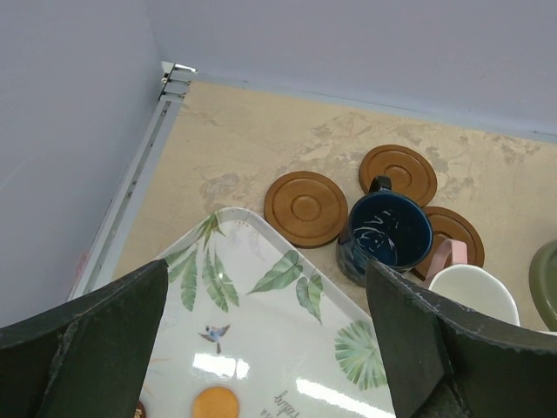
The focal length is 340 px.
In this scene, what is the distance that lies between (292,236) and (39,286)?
28.4 centimetres

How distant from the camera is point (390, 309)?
0.116 metres

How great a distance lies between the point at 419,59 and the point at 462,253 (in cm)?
31.5

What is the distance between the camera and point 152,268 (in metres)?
0.132

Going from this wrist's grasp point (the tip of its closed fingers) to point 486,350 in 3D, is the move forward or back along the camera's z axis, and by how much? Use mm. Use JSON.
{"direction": "back", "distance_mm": 86}

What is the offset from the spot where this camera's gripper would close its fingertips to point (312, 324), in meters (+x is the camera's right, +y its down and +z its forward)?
(0.040, 0.101, 0.228)

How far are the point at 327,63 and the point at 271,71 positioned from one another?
93mm

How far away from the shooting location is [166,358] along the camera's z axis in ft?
1.146

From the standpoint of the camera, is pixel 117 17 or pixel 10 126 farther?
pixel 117 17

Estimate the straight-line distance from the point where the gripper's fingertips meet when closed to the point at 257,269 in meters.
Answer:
0.258

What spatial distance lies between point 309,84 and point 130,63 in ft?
0.896

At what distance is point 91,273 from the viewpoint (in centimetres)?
40.9

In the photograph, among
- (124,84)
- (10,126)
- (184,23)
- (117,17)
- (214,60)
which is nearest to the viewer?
(10,126)

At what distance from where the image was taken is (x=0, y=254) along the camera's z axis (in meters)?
0.307

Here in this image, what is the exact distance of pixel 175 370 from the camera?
34.5 cm

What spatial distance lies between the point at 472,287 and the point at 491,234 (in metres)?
0.178

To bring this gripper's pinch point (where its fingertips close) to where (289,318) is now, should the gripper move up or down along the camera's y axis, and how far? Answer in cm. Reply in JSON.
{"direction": "down", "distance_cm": 9.4}

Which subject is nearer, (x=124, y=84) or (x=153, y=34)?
(x=124, y=84)

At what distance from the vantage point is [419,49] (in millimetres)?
483

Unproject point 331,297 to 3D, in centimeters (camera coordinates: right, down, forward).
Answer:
(5.4, 9.9, 39.1)

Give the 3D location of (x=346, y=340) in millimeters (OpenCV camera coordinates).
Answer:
(69, 141, 370)

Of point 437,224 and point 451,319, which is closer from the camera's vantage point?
point 451,319

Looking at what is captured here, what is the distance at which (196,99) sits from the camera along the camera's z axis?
1.728 ft

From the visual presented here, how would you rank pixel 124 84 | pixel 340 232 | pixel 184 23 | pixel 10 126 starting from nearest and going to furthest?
pixel 10 126 < pixel 340 232 < pixel 124 84 < pixel 184 23

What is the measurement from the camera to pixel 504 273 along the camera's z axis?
429 mm

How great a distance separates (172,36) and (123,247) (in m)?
0.343

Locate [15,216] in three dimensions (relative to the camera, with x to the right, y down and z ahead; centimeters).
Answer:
(-25.4, 0.4, 31.7)
